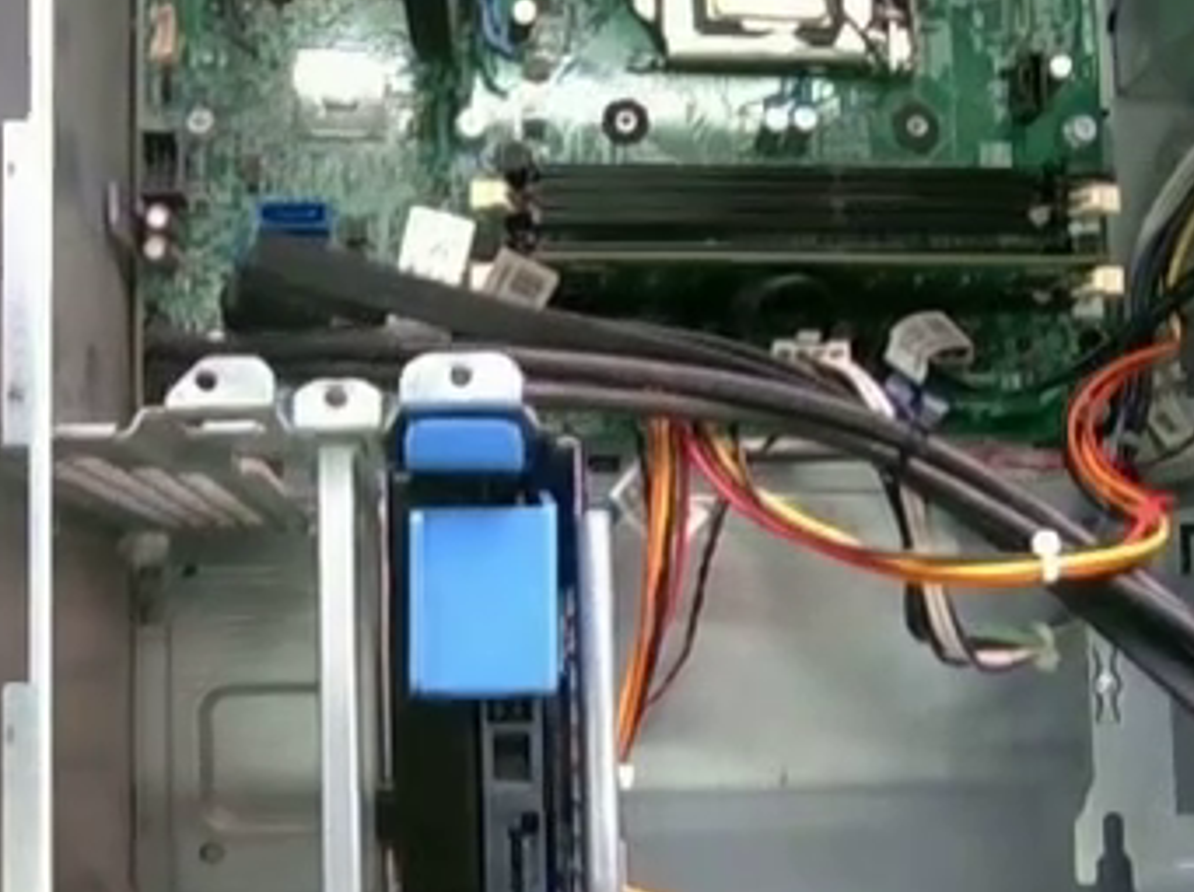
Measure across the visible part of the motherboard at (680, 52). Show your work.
Actual span ≈ 24.3 cm
Endpoints: (145, 52), (1101, 52)
Apparent span = 1101 − 145 = 956 px
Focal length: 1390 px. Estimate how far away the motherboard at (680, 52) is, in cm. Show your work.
Depth = focal length × actual span / apparent span = 1390 × 24.3 / 956 = 35.3 cm
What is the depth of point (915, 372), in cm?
33.6
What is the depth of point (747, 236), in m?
0.337
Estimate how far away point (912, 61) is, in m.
0.352
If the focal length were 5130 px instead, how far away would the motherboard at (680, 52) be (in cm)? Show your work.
Depth = focal length × actual span / apparent span = 5130 × 24.3 / 956 = 130.4 cm
